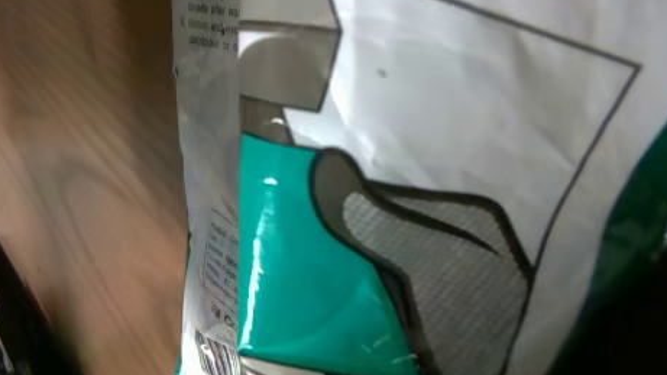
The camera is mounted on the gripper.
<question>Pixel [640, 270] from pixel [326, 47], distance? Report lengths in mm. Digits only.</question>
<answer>52</answer>
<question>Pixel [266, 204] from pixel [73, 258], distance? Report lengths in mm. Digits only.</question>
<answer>246</answer>
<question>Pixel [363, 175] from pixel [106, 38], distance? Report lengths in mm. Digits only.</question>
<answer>147</answer>
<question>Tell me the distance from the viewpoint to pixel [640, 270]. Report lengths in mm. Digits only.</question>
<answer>60</answer>
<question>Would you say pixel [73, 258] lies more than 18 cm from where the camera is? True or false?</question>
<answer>true</answer>
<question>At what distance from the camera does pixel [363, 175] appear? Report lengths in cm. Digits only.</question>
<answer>6.5</answer>
